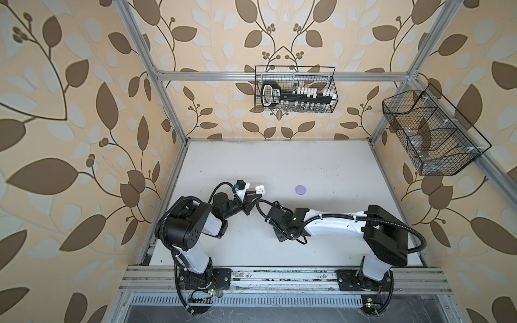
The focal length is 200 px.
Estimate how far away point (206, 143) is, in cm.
122.7
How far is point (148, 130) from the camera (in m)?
0.92
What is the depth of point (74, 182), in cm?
56.8
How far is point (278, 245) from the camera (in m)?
0.84
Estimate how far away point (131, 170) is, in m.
0.81
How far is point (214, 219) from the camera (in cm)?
65.3
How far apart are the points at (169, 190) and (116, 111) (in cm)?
48.2
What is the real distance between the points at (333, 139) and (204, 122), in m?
0.80
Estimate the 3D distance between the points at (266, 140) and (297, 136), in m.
0.20
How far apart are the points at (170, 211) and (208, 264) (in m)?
0.30
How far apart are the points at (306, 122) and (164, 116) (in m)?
0.79
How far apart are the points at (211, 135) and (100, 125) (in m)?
0.62
